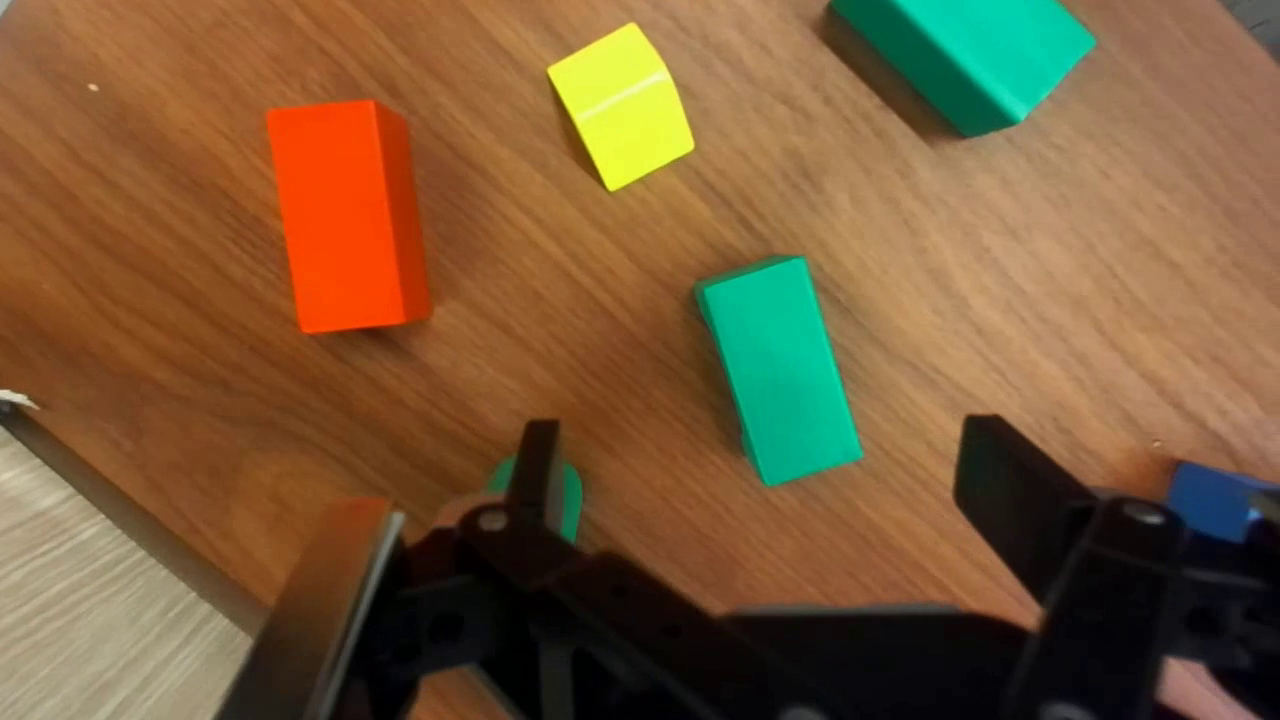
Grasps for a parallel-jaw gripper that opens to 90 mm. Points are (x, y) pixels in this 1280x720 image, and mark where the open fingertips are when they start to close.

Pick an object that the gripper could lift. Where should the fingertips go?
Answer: [[690, 390], [851, 338]]

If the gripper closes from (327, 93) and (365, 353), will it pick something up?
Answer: Yes

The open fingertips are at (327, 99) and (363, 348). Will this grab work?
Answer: Yes

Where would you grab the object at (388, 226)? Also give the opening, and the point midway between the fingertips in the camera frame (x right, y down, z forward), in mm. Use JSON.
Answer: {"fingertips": [[252, 219], [493, 234]], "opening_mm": 76, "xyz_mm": [-85, -43, 231]}

